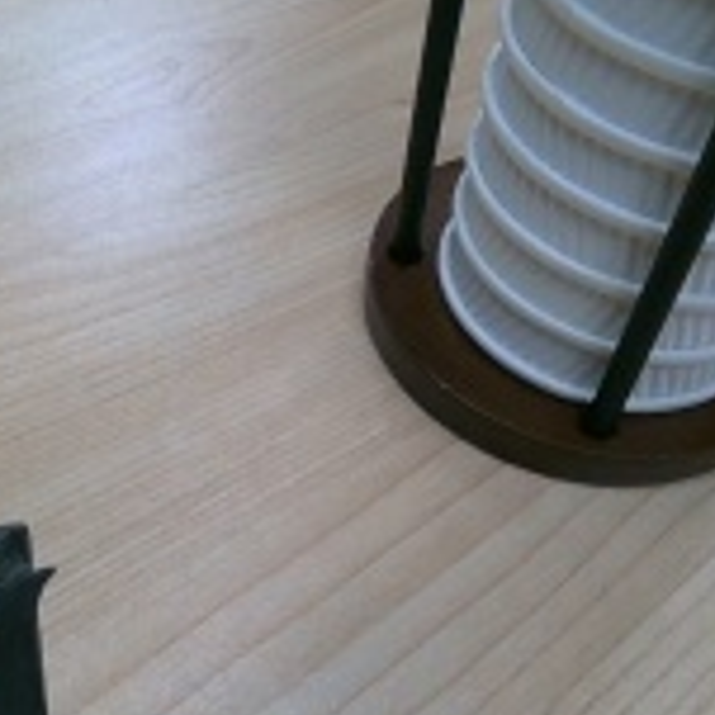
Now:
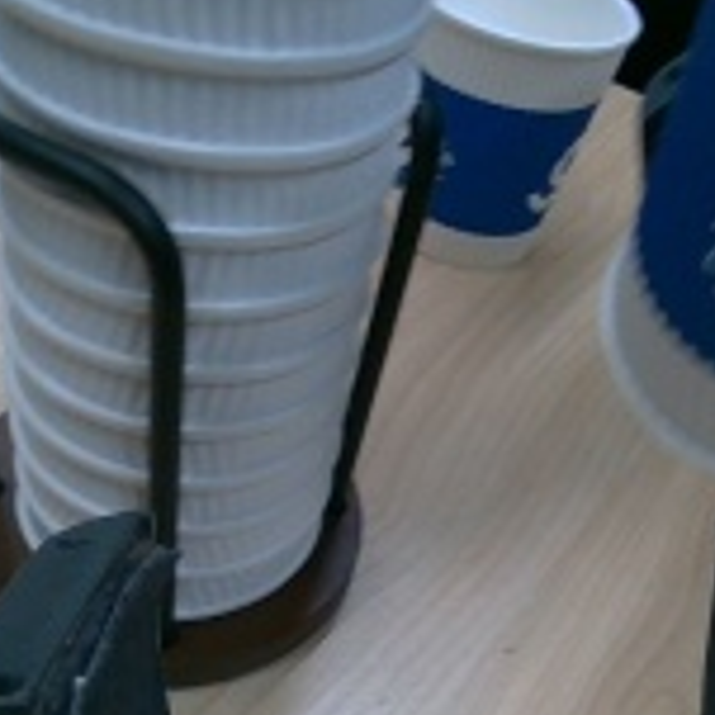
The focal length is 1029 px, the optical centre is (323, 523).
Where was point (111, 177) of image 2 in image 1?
out of view
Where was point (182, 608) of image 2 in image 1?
[626, 397]
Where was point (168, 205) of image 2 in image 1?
out of view
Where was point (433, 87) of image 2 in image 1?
out of view
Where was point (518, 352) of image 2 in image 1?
out of view
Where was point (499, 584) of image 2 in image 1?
out of view
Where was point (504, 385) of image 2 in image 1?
out of view
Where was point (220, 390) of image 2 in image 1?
out of view
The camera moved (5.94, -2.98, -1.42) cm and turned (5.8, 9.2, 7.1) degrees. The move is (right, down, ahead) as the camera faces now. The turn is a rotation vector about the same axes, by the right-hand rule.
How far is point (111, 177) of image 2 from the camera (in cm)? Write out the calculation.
Same point in image 1: out of view, so can't triangulate
Depth by eye ≈ 15.9 cm
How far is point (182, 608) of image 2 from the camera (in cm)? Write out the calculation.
Same point in image 1: (626, 397)
Lens distortion: small
With the camera's turn undone = (626, 397) rotated by (-5.8, -9.2, -7.1) degrees = (441, 479)
Parallax in x = 441 − 182 = 259 px
Pixels from centre = 441 − 323 = 118 px
Depth = (focal length × move right − pixels from centre × move ahead) / parallax = (1029 × 5.94 − 118 × (-1.42)) / 259 = (6112.26 − (-167.56)) / 259 = 6279.82 / 259 = 24.2 cm
